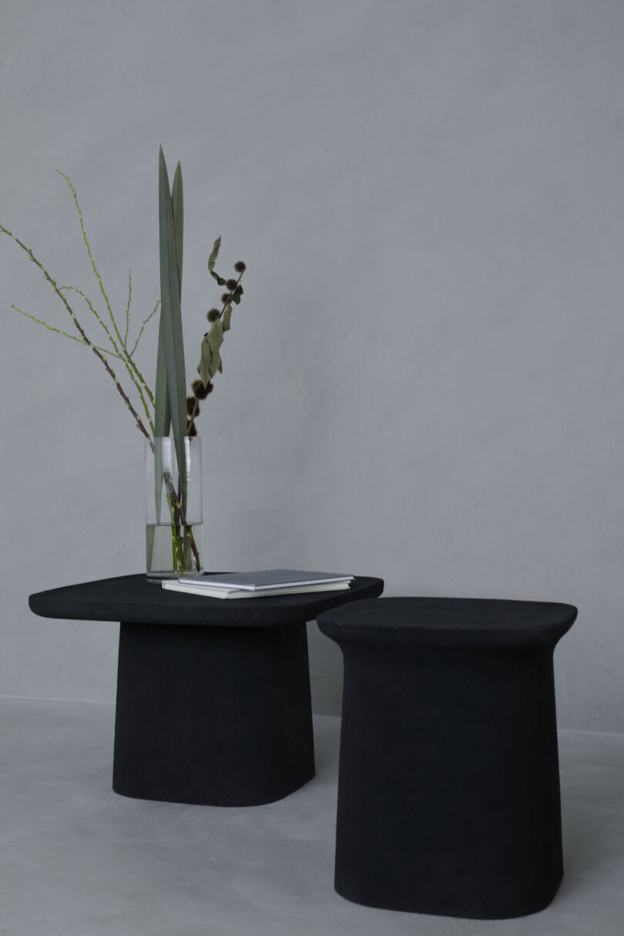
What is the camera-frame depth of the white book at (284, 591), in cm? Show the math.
Edges: (164, 589), (347, 589)
Real size across the view ≈ 36.9 cm
Size in pixels = 347 − 164 = 183 px
Focal length ≈ 980 px
Depth = focal length × real size ÷ size in pixels = 980 × 36.9 ÷ 183 = 197.6 cm
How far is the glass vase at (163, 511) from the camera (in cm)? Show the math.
Edges: (169, 436), (169, 579)
Real size across the view ≈ 32.2 cm
Size in pixels = 579 − 436 = 143 px
Depth = focal length × real size ÷ size in pixels = 980 × 32.2 ÷ 143 = 220.7 cm
